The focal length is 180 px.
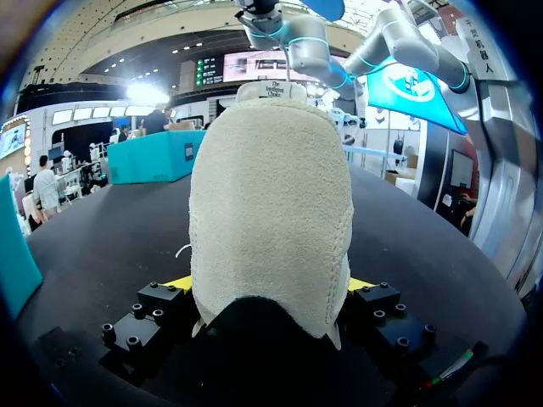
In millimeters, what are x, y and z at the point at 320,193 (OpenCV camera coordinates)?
(18, -5, 63)

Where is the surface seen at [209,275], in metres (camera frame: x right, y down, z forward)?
(-0.024, 0.027, 0.066)

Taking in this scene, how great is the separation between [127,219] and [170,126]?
7.019 ft

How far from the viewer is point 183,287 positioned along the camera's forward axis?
8.5 centimetres

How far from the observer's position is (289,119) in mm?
63

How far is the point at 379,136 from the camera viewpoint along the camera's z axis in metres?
3.423

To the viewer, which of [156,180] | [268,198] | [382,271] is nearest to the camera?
[268,198]

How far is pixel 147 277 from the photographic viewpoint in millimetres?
129

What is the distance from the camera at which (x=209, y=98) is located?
5078 millimetres

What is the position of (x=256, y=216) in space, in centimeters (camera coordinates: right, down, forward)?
(-0.5, 0.3, 6.3)

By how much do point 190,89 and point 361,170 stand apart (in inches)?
250.39

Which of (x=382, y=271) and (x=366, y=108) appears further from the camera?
(x=366, y=108)

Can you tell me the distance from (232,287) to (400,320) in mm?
76

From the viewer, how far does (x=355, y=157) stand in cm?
417.0

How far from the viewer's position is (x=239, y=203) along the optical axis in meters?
0.063

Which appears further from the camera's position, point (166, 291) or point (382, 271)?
point (382, 271)

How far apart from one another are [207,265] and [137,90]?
22.015 ft

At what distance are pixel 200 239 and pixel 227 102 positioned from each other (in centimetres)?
650.3

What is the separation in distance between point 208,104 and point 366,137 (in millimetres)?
5096

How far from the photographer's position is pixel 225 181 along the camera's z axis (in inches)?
2.54

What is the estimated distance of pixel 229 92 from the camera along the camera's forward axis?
5.108m

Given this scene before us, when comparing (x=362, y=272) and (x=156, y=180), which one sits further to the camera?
(x=156, y=180)

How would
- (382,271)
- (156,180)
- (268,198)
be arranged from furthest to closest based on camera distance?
(156,180) > (382,271) > (268,198)
